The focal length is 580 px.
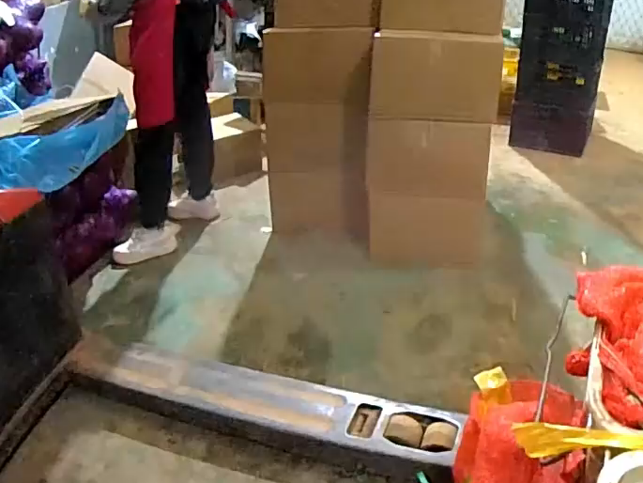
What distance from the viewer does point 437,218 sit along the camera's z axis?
159.8cm

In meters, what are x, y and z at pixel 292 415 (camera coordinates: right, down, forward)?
(-0.068, 0.334, 1.113)

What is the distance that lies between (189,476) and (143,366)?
295 millimetres

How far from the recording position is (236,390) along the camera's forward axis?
1.186 metres

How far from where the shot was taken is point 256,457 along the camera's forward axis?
42.38 inches

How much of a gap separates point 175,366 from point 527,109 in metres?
1.893

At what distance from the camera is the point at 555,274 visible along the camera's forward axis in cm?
158.8

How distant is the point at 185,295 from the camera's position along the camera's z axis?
161.6cm

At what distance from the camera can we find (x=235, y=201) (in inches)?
84.24

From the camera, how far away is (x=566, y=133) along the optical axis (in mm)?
2438

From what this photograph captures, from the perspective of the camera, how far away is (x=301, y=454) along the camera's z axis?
41.68 inches

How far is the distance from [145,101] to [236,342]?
2.804 ft

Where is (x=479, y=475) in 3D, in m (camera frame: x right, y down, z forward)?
(0.218, 0.339, 0.762)

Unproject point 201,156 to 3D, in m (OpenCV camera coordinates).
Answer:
(-0.419, -0.287, 1.918)

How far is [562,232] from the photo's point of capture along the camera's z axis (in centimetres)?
183.1
